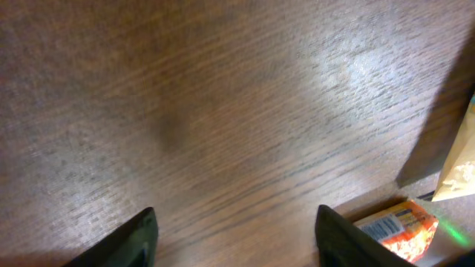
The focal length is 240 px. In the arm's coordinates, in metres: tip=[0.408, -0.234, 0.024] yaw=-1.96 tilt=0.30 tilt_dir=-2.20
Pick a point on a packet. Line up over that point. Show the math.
Packet: at (401, 226)
Going straight down, the gripper lands at: (219, 171)
Gap right in the picture ≈ 0.135 m
Gap up in the picture ≈ -0.072 m
Picture right, in the arm's axes = (cos(yaw), sin(yaw)) = (cos(-1.96), sin(-1.96)) = (-0.379, -0.925)
Picture up, in the arm's axes = (-sin(yaw), cos(yaw)) = (0.925, -0.379)
Move = gap right × picture right + gap up × picture up = 0.135 × (-0.379, -0.925) + (-0.072) × (0.925, -0.379) = (-0.118, -0.098) m
Target = tip + move = (0.408, -0.234) + (-0.118, -0.098) = (0.290, -0.332) m
Length of the move = √((-0.118)² + (-0.098)²) = 0.153 m
Lined up already (within 0.02 m)? 0.153 ≥ 0.02, so no
